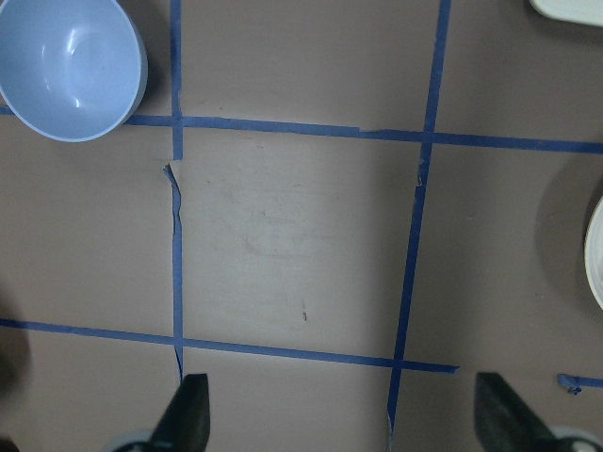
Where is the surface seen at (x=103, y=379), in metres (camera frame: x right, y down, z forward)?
(-0.231, 0.176, 0.503)

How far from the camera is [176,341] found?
1.584ft

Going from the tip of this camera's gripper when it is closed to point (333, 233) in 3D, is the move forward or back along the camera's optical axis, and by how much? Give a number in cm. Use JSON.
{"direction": "forward", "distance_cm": 27.8}

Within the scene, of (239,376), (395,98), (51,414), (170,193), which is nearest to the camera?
(395,98)

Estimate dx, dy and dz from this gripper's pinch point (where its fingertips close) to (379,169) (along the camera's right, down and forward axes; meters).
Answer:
(0.060, -0.113, 0.259)

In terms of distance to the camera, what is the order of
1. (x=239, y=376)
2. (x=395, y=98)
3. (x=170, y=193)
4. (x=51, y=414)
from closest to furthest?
(x=395, y=98) < (x=170, y=193) < (x=239, y=376) < (x=51, y=414)

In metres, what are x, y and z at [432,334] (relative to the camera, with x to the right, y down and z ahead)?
(0.134, 0.112, 0.455)

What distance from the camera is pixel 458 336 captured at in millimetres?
454

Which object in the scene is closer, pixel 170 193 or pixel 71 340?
pixel 170 193

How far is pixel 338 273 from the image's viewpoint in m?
0.45

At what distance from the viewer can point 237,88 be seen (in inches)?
16.20

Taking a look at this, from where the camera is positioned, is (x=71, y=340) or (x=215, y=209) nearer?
(x=215, y=209)

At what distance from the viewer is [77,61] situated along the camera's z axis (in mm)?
410

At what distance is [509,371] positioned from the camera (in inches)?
18.04

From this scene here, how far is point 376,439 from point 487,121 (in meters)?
0.36

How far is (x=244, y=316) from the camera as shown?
0.47 m

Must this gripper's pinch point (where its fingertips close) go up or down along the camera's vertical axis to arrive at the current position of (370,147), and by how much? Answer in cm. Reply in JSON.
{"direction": "up", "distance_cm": 13.4}

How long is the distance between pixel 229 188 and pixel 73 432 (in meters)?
0.36

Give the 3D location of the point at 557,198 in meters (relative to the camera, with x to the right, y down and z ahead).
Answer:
(0.239, -0.028, 0.411)

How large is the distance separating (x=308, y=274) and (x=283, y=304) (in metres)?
0.04

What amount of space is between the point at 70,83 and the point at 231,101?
0.15m

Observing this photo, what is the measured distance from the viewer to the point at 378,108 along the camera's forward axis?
406 millimetres

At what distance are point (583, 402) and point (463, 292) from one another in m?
0.18

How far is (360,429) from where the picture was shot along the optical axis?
49.0 cm

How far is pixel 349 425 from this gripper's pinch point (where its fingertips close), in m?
0.37

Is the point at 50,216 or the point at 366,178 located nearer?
the point at 366,178

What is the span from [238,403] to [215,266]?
164 mm
